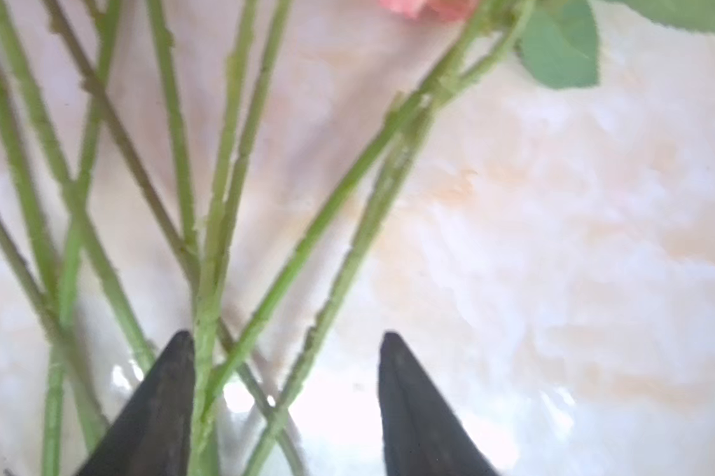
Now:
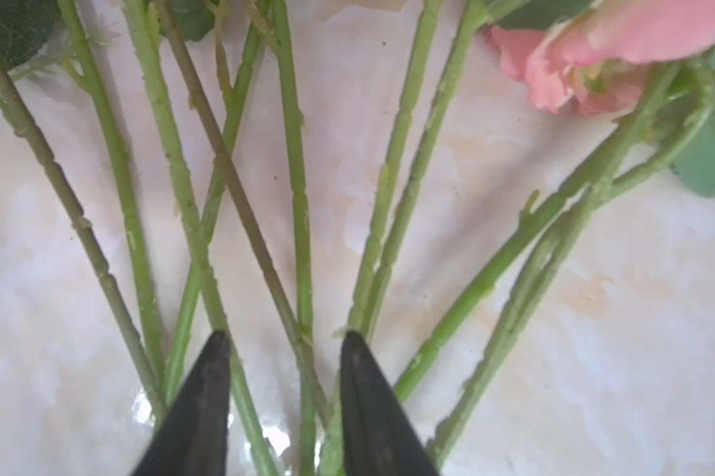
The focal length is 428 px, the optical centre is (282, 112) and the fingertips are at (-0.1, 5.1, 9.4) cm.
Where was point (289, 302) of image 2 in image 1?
[170, 218]
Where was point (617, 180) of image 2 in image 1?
[464, 74]
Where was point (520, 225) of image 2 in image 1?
[383, 125]
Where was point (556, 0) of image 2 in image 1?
out of view
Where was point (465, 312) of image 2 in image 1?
[335, 209]
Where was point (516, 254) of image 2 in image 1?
[379, 151]
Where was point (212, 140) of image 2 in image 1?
[77, 64]
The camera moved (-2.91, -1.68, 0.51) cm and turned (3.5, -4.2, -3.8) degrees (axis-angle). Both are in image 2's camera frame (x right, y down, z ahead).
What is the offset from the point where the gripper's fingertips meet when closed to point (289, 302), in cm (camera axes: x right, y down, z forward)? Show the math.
In image 1: (170, 218)
Lens distortion: small
With the camera's turn undone = (170, 218) rotated by (-3.5, 4.2, 3.8) degrees = (194, 237)
Disparity in x = 194 - 289 = -95 px
Pixels from centre = 194 - 282 = -88 px
Depth = (focal length · move right - pixels from centre · move ahead) / disparity = (428 · (-2.91) - (-88) · 0.51) / (-95) = (-1245.48 - (-44.88)) / (-95) = -1200.6 / (-95) = 12.6 cm
Right of the camera ≈ 0.2 cm
Down from the camera ≈ 5.3 cm
Offset = (right, down, depth) - fingertips = (0.2, 5.3, 12.6) - (-0.1, 5.1, 9.4) = (0.3, 0.2, 3.2) cm
Between the fingers? no
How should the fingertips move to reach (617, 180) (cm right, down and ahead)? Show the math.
In image 1: (464, 74)
Lens distortion: small
With the camera's turn undone = (464, 74) rotated by (-3.5, 4.2, 3.8) degrees = (503, 113)
Disparity in x = 503 - 617 = -114 px
Pixels from centre = 503 - 282 = 221 px
Depth = (focal length · move right - pixels from centre · move ahead) / disparity = (428 · (-2.91) - 221 · 0.51) / (-114) = (-1245.48 - 112.71) / (-114) = -1358.19 / (-114) = 11.9 cm
Right of the camera = (x - centre x) · depth / focal length = (617 - 282) · 11.9 / 428 = 9.3 cm
Down from the camera = (y - centre y) · depth / focal length = (180 - 112) · 11.9 / 428 = 1.9 cm
Offset = (right, down, depth) - fingertips = (9.3, 1.9, 11.9) - (-0.1, 5.1, 9.4) = (9.4, -3.2, 2.5) cm
Between the fingers? no
